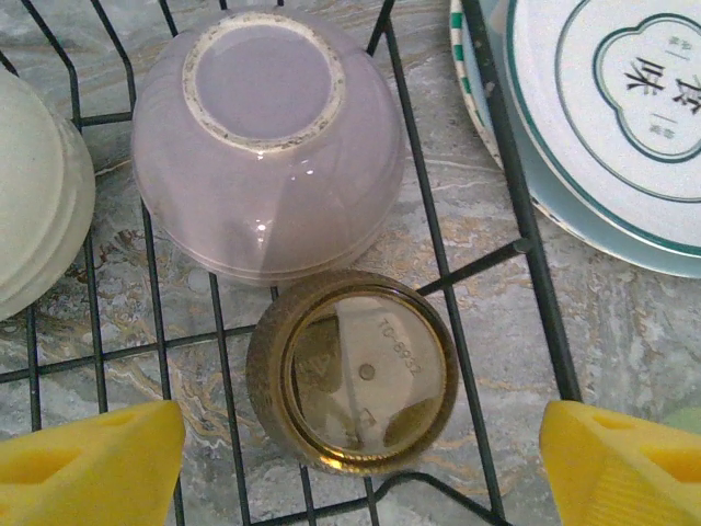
offset fingertips→the cream bowl @ (38, 197), gripper frame, all three axes
In centimetres, please.
left: 11.9 cm, up: 2.6 cm and forward: 8.1 cm
left/right distance from the fingertips to the amber cup
In centimetres, please.
left: 0.2 cm
What left-right and up-down translation of the end effector aligns it with the lavender bowl @ (268, 137), leaving depth alone? In centimetres, please.
left: 2.9 cm and up: 4.9 cm
